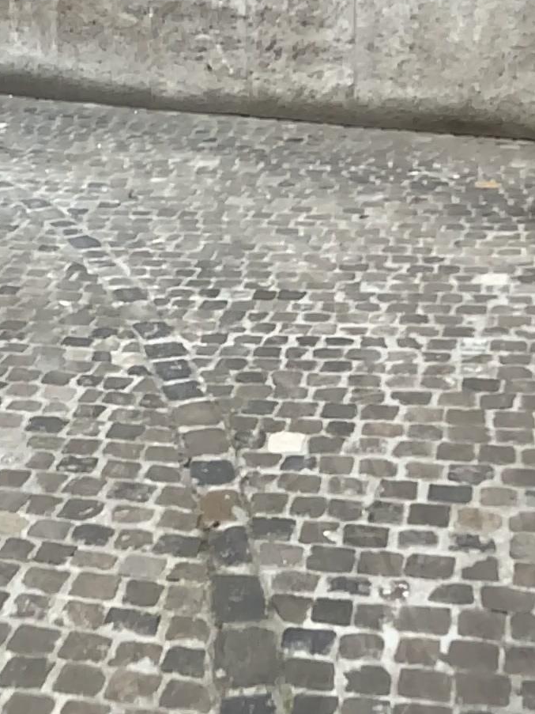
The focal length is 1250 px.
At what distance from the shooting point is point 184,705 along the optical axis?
225 cm

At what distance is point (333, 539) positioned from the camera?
2.77 metres

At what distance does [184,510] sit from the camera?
2898 mm

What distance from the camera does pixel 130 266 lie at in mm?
4485

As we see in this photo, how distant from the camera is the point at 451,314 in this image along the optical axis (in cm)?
402

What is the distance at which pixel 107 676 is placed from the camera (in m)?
2.33

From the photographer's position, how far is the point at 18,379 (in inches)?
141

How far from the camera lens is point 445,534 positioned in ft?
9.12

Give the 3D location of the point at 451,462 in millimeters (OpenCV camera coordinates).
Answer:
(446, 258, 3076)

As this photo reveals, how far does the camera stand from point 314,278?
4.37m
